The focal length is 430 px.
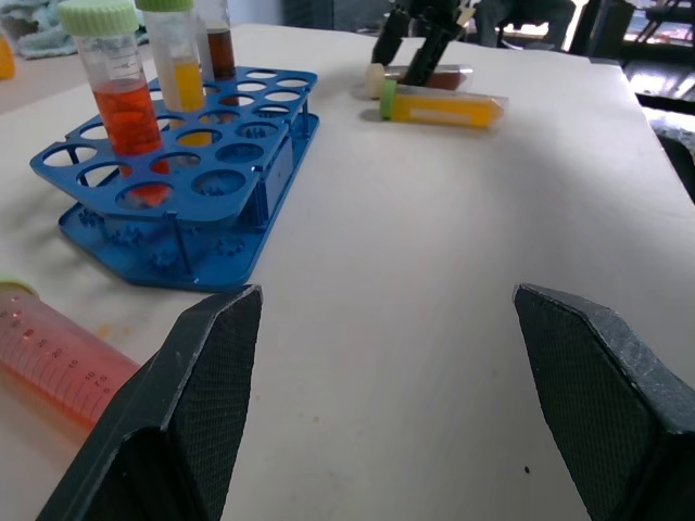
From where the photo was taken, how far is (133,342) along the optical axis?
0.629 ft

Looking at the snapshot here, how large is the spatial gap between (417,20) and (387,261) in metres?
0.315

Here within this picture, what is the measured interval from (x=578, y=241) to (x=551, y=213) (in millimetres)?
33

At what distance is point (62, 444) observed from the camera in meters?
0.152

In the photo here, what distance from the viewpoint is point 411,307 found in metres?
0.212

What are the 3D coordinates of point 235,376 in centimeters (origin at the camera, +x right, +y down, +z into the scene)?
(-2.1, 2.2, 8.2)

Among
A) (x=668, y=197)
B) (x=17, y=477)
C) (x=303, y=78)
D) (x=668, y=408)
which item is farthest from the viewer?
(x=303, y=78)

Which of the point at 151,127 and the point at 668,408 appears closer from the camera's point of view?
the point at 668,408

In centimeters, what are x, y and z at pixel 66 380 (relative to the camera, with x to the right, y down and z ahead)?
(-9.8, 4.1, 14.9)

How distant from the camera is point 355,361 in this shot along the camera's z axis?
184 mm

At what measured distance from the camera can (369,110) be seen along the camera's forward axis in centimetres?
42.9

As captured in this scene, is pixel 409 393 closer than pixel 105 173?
Yes

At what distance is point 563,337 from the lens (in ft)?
0.259

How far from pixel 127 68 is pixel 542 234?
25.5 cm

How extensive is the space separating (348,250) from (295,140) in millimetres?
151

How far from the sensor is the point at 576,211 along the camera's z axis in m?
0.291

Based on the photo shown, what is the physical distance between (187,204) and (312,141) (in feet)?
0.610

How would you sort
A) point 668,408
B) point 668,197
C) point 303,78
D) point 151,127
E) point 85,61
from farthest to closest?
point 303,78 > point 668,197 > point 151,127 > point 85,61 > point 668,408

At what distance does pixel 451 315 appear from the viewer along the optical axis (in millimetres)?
208

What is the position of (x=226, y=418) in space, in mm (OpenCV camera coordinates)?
(-21, 28, 76)

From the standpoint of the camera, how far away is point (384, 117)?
41.4 cm

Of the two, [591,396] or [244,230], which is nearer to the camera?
[591,396]

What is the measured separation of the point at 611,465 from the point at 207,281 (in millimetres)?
193
